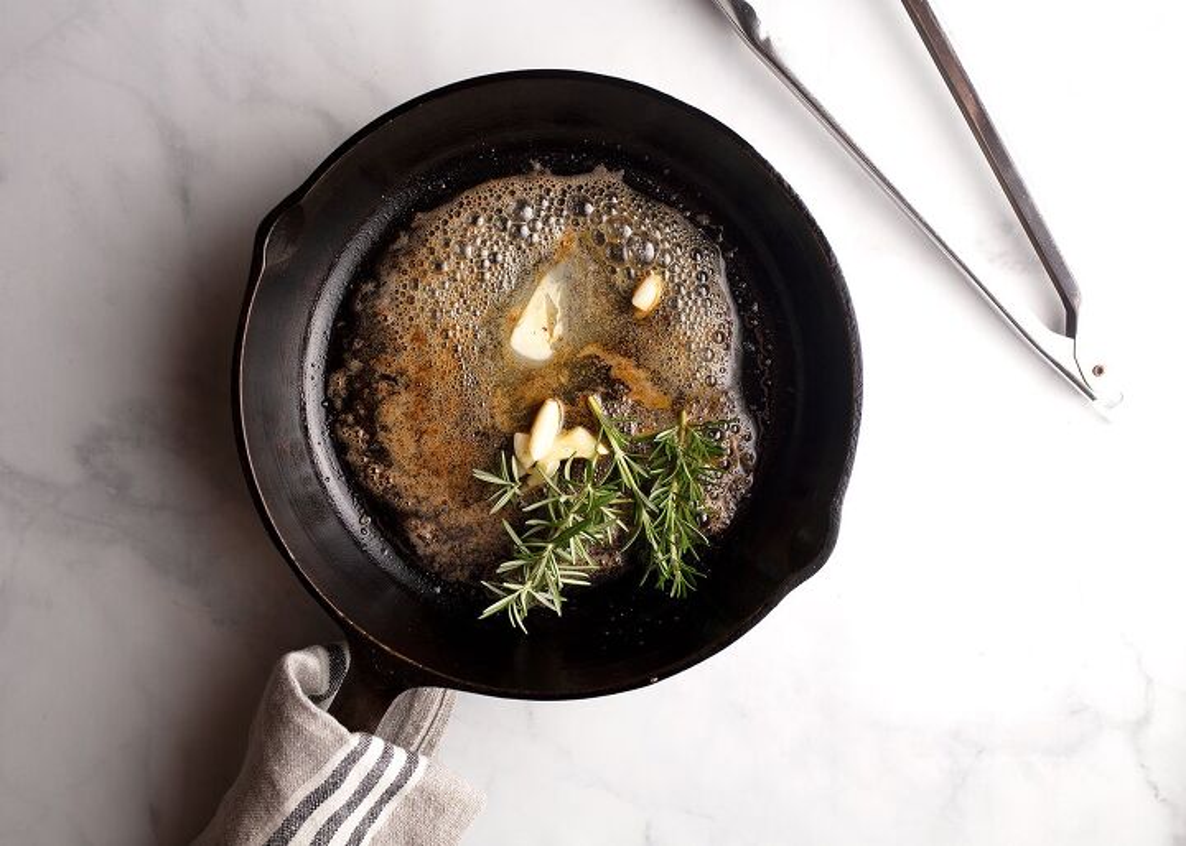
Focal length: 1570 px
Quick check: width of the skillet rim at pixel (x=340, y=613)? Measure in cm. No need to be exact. Roughly 25 centimetres.
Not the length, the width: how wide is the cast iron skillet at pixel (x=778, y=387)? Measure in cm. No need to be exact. Roughly 28 centimetres.
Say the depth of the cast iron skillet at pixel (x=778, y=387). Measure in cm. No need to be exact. Roughly 70 centimetres.
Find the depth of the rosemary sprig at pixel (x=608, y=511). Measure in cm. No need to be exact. Roughly 65 centimetres.
